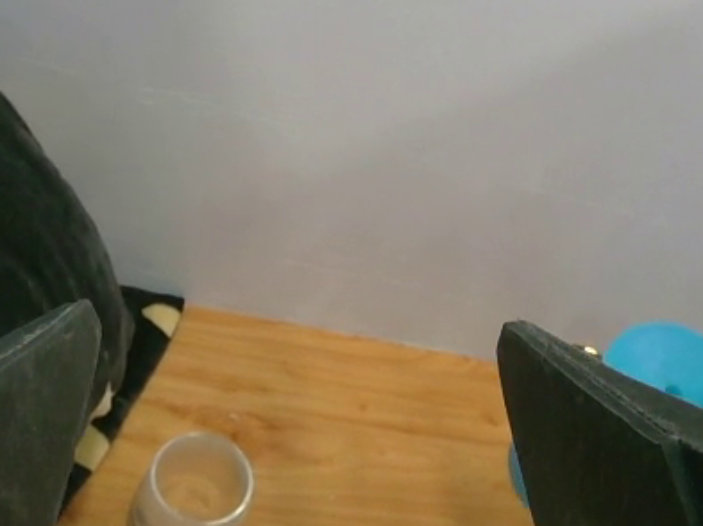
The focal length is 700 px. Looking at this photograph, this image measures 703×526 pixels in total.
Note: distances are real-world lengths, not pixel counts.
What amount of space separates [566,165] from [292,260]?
27.6cm

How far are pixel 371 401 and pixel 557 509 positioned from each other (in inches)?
24.14

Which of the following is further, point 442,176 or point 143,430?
point 442,176

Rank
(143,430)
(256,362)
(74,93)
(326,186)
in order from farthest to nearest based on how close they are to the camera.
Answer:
1. (256,362)
2. (326,186)
3. (143,430)
4. (74,93)

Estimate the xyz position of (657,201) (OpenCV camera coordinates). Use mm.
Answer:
(299, -61, 706)

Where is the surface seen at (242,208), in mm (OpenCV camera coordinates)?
(-103, -52, 653)

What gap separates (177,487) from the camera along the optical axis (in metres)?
0.404

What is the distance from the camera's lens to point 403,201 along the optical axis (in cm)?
67.0

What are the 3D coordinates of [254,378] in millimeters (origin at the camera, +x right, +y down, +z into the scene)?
(-96, 113, 688)

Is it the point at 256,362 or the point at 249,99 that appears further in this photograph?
the point at 256,362

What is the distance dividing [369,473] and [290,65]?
1.228 feet

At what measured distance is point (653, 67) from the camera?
604 millimetres

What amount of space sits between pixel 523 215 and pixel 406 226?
0.115 metres

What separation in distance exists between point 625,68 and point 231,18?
1.090ft

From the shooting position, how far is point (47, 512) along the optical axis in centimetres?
12.1

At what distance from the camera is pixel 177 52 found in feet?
1.777

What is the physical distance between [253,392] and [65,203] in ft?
0.999

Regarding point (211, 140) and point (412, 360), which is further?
point (412, 360)

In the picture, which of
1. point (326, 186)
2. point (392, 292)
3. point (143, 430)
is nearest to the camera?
point (143, 430)

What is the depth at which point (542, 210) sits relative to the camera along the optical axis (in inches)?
27.43

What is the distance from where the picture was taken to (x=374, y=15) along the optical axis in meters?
0.543

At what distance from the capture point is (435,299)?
76.6 centimetres

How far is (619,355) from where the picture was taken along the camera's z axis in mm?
365
